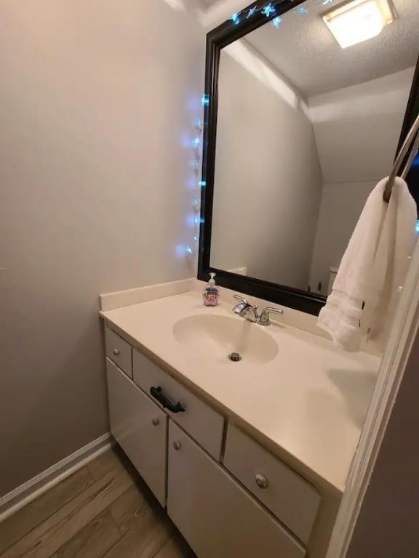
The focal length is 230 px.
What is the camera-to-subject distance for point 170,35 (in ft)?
3.30

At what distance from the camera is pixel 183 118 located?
113 cm

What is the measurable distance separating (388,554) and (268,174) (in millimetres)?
1146

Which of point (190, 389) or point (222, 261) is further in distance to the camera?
point (222, 261)

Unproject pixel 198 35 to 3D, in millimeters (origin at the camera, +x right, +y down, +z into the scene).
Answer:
(-50, -1147, 1099)

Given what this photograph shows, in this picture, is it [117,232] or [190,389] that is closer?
[190,389]

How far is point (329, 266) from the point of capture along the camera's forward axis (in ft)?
2.96

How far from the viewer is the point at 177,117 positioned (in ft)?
3.62

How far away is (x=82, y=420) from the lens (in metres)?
1.12

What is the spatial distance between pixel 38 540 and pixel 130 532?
13.4 inches

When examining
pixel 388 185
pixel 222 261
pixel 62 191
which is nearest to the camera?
pixel 388 185

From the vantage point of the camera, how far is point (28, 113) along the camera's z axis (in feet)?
2.45

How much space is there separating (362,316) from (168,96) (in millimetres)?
1174

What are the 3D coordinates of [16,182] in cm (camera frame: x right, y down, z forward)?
(-63, -32, 76)

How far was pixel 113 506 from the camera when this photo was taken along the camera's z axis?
101cm

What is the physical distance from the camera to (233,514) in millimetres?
618

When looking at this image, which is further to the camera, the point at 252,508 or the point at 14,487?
the point at 14,487

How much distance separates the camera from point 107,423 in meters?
1.23

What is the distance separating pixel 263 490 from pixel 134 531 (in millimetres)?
782

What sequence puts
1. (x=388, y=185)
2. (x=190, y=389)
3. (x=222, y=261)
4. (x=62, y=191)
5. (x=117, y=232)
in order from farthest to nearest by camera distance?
(x=222, y=261)
(x=117, y=232)
(x=62, y=191)
(x=190, y=389)
(x=388, y=185)

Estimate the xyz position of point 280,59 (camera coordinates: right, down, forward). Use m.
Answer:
(0.29, -0.89, 0.95)

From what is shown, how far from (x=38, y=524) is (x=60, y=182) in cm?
134

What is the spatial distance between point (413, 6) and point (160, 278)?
50.4 inches
